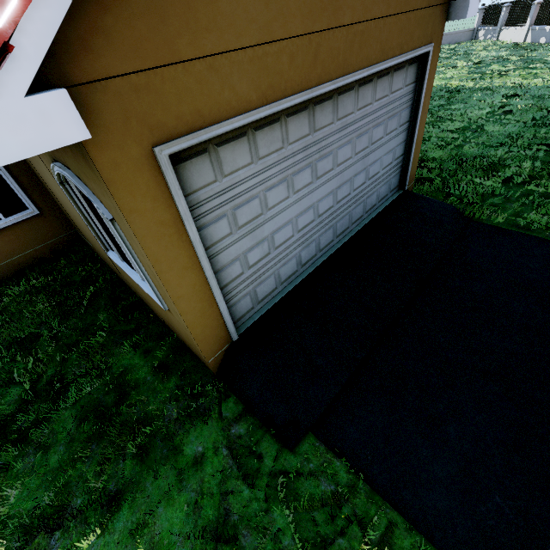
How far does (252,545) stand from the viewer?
2564 millimetres

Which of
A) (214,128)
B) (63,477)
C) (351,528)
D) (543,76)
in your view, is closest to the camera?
(214,128)

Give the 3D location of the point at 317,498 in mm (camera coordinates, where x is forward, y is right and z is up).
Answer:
(2686, 415, -2186)

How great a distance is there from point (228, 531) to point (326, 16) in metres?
5.16

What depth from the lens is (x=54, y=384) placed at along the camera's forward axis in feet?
13.4

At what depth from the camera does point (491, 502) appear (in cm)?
258

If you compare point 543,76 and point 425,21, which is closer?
point 425,21

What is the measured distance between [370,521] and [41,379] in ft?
15.9

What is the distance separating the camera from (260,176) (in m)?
3.16

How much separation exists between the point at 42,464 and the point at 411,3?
24.9 ft

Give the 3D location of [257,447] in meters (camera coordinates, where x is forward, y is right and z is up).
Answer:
(3.15, -0.20, -1.98)

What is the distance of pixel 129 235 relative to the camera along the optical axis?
2531mm

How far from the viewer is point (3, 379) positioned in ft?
14.3

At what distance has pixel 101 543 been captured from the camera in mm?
2699

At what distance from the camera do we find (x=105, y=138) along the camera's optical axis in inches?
74.2

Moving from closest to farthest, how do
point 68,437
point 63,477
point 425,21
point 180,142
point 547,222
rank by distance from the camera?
point 180,142, point 63,477, point 68,437, point 425,21, point 547,222

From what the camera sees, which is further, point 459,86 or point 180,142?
point 459,86

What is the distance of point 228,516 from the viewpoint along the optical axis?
2.74 meters

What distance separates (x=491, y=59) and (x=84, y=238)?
1010 inches

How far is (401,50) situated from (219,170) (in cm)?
351

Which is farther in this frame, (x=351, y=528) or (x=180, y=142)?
(x=351, y=528)

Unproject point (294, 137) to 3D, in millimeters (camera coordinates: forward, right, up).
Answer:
(3297, 232, 1654)

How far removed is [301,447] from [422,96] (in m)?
5.99
